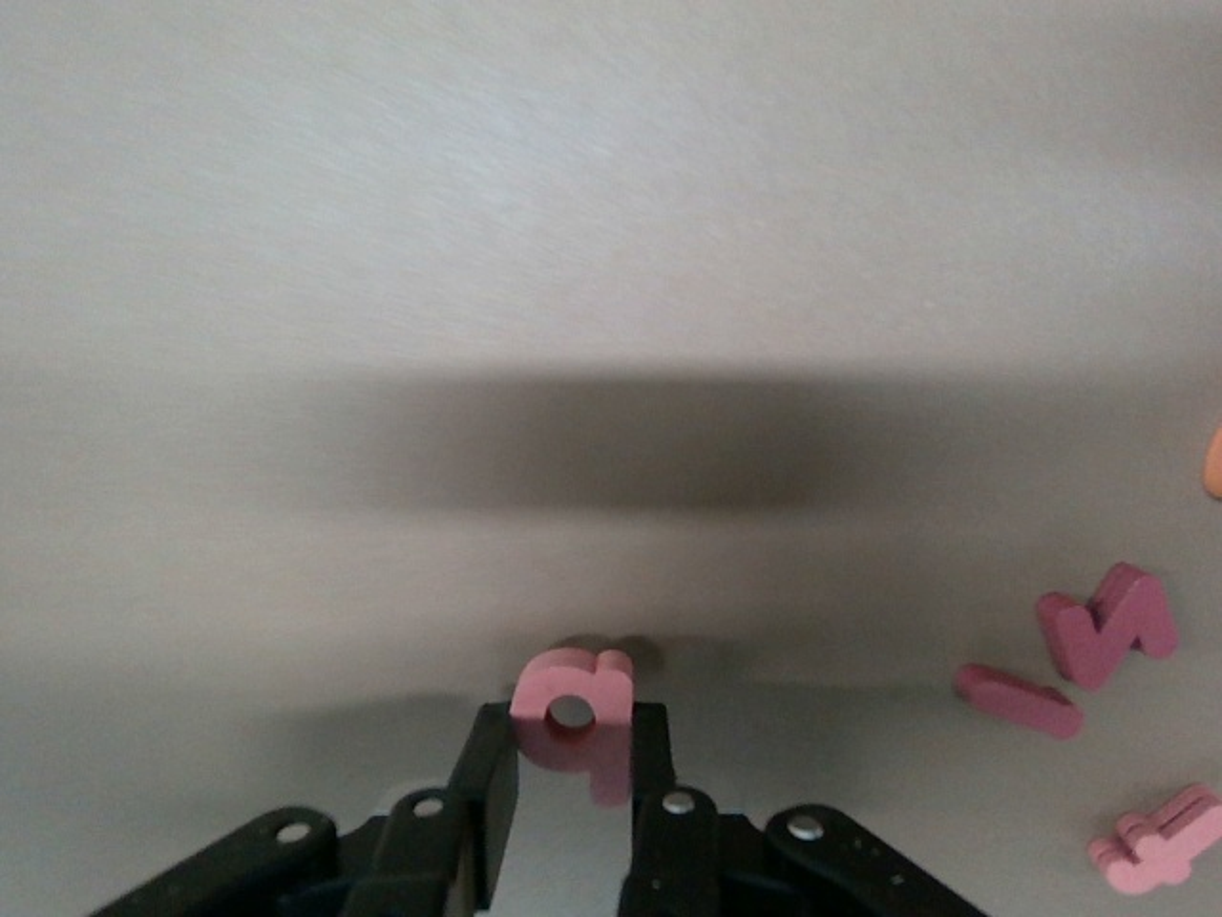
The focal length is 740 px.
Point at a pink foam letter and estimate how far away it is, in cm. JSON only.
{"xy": [558, 673], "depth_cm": 14.5}
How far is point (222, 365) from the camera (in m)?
0.15
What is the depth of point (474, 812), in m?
0.12
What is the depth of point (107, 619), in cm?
15.9
